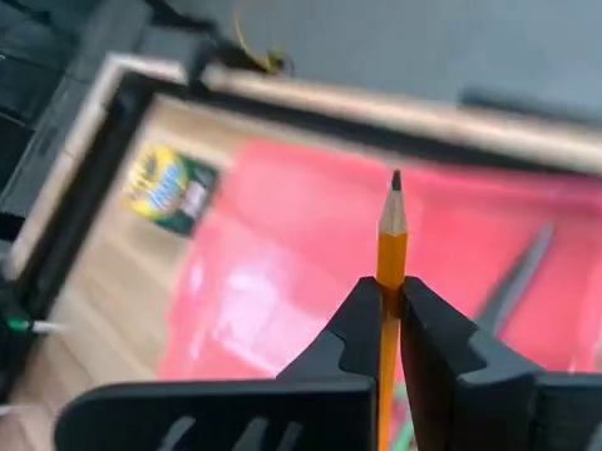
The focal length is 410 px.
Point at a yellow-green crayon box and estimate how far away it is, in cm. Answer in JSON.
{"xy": [172, 181], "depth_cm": 37.9}
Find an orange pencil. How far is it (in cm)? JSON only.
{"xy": [391, 248], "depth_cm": 9.5}
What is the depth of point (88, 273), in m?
0.46
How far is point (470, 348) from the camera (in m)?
0.07
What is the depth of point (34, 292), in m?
0.48
